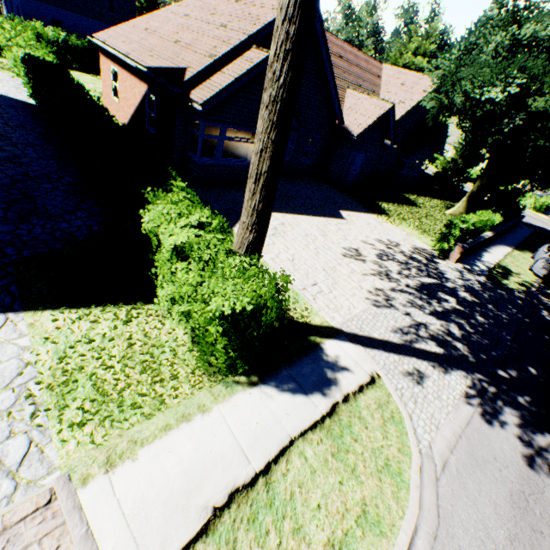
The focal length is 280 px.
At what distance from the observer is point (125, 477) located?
375 cm

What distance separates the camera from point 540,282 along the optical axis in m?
15.4

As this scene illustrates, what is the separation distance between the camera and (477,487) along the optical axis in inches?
202

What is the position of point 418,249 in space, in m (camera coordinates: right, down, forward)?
(7.27, -1.28, 13.88)

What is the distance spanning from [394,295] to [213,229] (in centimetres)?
695

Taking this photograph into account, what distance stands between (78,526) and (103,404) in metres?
1.53

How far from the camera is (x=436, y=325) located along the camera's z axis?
8875mm

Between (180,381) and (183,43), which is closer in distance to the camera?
(180,381)

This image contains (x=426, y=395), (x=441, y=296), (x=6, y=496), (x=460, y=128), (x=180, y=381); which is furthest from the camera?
(x=460, y=128)

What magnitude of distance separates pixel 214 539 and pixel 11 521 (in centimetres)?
238

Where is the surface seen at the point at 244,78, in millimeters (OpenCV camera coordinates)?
(-1129, -7269, 10180)

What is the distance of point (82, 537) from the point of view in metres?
3.22

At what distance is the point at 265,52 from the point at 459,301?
11.9 m

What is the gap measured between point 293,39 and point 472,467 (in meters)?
7.91

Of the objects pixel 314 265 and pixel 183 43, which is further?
pixel 183 43

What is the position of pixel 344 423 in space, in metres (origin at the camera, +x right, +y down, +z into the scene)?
(1.33, 2.84, 5.28)

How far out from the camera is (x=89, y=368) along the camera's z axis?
15.8 feet

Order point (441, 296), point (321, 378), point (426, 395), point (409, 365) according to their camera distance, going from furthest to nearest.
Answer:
point (441, 296), point (409, 365), point (426, 395), point (321, 378)

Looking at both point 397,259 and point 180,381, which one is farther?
point 397,259

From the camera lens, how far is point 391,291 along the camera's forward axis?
985 centimetres

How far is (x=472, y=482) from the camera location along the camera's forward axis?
5.18m

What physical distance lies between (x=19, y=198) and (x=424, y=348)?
1235cm

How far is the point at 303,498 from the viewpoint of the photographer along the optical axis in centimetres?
414
